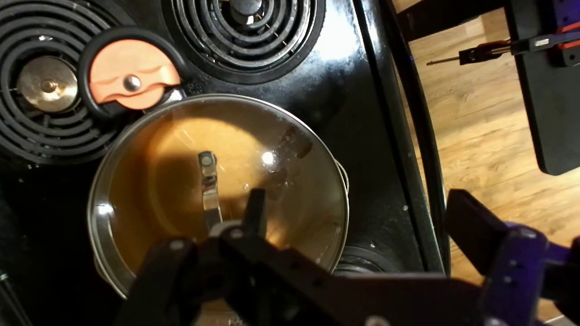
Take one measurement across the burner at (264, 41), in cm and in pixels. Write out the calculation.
Real size ~ 16.0 cm
Edge pixels: (176, 41), (315, 41)
Apparent size = 315 - 176 = 139 px
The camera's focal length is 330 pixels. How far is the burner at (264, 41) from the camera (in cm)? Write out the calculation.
Distance = focal length * real size / apparent size = 330 * 16.0 / 139 = 38.0 cm
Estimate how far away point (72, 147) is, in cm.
38.2
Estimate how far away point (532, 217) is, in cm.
159.7
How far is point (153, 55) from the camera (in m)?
0.243
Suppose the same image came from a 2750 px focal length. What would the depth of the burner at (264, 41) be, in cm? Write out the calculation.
Distance = focal length * real size / apparent size = 2750 * 16.0 / 139 = 316.5 cm
